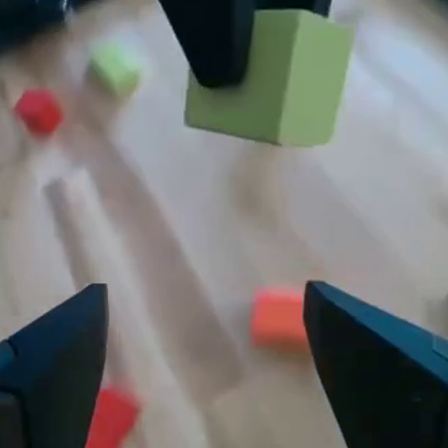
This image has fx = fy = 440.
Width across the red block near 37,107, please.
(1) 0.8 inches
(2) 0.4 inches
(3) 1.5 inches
3
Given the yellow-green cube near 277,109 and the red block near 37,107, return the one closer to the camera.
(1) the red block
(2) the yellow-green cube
2
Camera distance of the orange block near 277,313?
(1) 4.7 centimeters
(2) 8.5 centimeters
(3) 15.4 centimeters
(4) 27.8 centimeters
4
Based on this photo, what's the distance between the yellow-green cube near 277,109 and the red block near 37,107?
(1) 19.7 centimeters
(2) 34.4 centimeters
2
